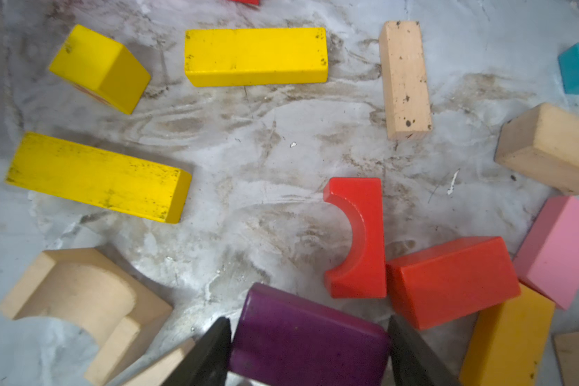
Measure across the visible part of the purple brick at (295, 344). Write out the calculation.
Physical span ≈ 5.8 cm
Edge pixels: (238, 324), (382, 376)
Span in pixels = √((382 - 238)² + (376 - 324)²) = 153 px
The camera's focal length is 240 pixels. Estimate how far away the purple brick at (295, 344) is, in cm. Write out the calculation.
Depth = focal length × physical span / span in pixels = 240 × 5.8 / 153 = 9.1 cm
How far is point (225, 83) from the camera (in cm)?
15.6
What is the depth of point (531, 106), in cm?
17.1
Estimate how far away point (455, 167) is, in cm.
16.0
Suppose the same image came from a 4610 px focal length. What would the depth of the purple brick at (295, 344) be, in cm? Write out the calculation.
Depth = focal length × physical span / span in pixels = 4610 × 5.8 / 153 = 174.8 cm
